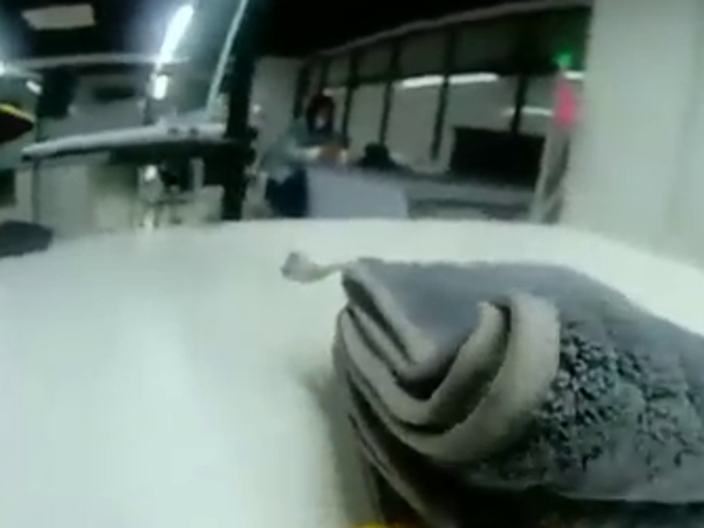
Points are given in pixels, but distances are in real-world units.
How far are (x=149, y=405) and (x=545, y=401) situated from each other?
0.192 m

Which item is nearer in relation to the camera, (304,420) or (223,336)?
(304,420)

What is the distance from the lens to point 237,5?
20.99 inches

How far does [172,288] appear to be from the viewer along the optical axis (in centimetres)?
37.5

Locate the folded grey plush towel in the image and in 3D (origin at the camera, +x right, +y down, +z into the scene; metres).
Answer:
[594, 401], at (0.052, 0.030, 0.083)

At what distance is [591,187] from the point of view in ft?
8.190

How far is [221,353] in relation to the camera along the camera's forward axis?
263 millimetres

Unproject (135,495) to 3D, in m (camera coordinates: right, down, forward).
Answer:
(-0.089, 0.084, 0.141)

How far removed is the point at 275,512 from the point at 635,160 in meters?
2.808

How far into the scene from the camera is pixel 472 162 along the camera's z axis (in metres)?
3.501

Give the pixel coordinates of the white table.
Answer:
[68, 468]

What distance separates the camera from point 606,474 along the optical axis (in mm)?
82

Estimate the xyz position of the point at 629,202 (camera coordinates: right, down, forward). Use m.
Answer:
(1.649, -0.420, 2.298)

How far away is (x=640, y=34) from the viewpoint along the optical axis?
209.5cm

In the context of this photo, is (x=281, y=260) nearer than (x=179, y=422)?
No

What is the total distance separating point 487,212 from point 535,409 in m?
2.608

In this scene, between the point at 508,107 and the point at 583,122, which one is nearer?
the point at 583,122

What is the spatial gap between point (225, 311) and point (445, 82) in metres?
4.309

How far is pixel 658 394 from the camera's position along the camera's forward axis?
87 millimetres
